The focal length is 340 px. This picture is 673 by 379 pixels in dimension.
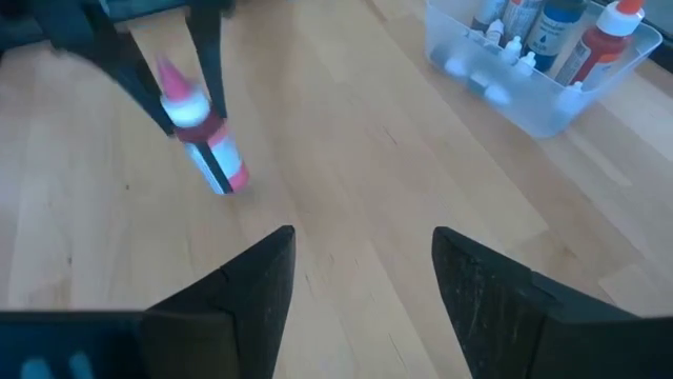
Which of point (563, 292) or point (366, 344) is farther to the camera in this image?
point (366, 344)

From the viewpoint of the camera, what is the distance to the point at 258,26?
1.462 ft

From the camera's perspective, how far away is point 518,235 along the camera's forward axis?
10.80 inches

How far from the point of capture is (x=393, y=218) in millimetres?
288

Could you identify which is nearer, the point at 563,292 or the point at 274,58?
the point at 563,292

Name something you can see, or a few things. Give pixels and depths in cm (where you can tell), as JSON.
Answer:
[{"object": "clear box", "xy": [527, 90]}, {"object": "bottle", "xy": [205, 142], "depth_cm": 23.4}]

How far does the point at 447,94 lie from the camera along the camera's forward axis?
0.36m

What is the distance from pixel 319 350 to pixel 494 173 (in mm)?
214

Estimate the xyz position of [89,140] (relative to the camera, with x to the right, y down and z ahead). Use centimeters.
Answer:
(-25.8, -5.0, 35.1)

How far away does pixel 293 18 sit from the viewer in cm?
45.2

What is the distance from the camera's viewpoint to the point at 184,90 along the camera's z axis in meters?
0.21

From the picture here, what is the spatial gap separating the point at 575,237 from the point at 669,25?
0.32 meters

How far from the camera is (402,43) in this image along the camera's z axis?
16.28 inches

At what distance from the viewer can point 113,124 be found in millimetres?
362

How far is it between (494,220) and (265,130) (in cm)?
23.3

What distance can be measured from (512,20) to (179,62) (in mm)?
387

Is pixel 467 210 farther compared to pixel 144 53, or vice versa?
pixel 144 53

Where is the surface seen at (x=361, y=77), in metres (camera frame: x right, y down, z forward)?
(0.029, -0.126, 0.385)
